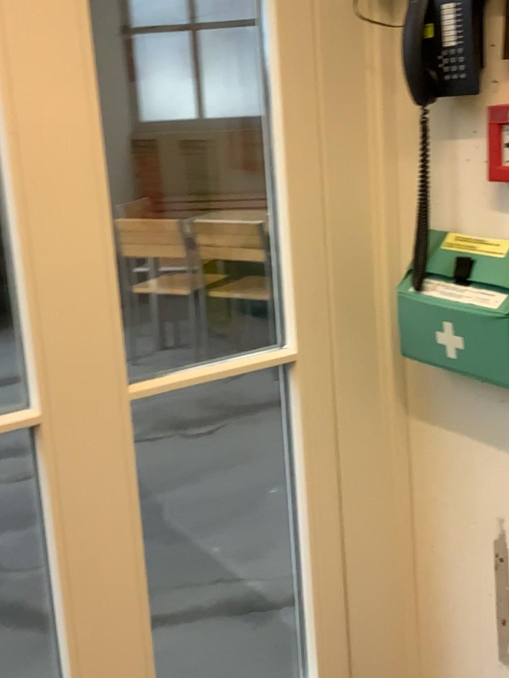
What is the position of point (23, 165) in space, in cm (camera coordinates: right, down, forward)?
(-37, -28, 154)

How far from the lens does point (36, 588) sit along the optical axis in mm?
2972

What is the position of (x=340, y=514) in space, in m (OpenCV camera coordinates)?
(0.19, 0.38, 2.05)

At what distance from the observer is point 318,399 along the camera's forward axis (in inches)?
76.9

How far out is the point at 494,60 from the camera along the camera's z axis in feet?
5.27

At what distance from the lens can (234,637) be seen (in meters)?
2.65

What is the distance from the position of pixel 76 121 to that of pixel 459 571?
3.93 feet

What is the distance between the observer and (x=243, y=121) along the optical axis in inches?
89.7

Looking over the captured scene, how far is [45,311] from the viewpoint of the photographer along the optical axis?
1.61 metres

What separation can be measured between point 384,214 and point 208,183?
3.16 ft

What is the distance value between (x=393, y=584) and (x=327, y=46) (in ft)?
3.81

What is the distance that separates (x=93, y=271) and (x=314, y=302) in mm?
469

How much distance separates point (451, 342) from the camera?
1.72 metres

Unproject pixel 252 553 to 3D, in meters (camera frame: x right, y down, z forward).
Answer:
(0.00, 0.65, 2.92)

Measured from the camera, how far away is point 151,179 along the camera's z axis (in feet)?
9.44

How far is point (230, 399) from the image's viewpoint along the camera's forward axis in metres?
2.55

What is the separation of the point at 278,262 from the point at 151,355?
1.26 metres
